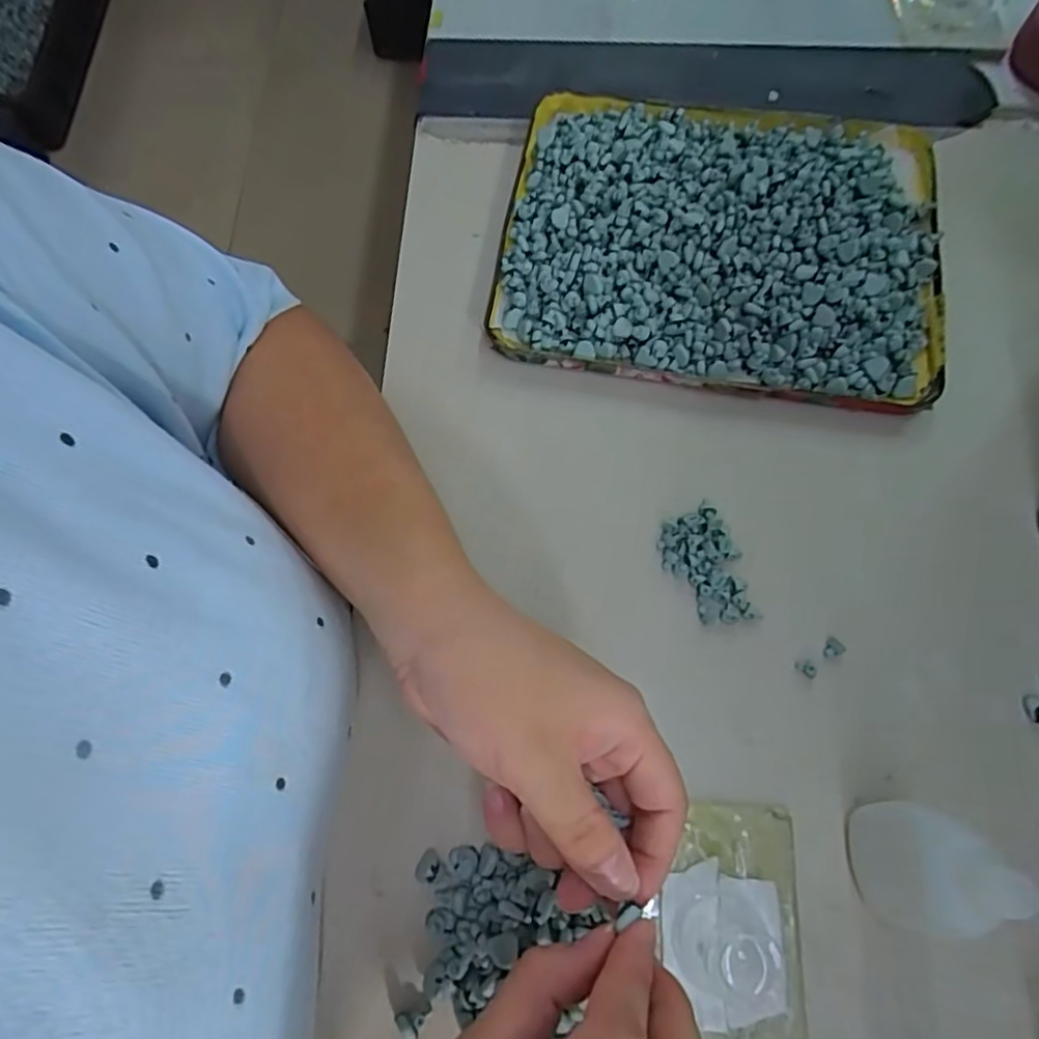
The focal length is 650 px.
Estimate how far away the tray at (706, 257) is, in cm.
37.9
